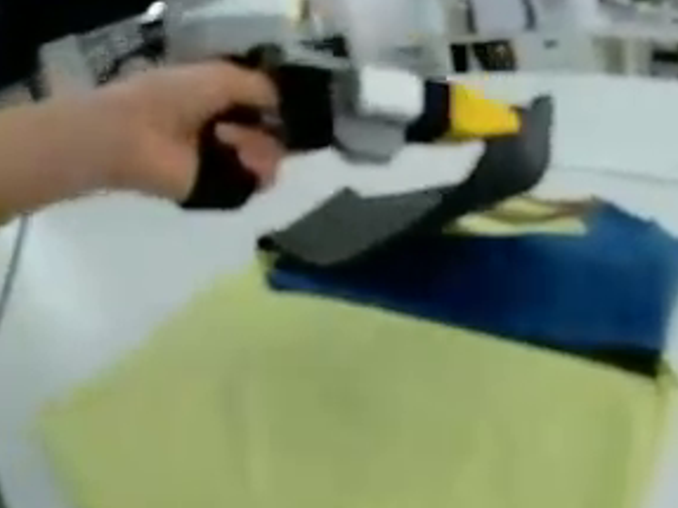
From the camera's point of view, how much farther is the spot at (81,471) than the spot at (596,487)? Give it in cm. about 10 cm
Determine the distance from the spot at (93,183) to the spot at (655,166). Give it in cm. about 42 cm
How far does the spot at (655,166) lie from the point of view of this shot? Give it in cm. about 37 cm
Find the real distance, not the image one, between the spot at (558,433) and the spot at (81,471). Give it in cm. about 28 cm
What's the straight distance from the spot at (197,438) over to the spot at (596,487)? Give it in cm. about 21 cm
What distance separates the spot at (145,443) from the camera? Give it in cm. about 27 cm
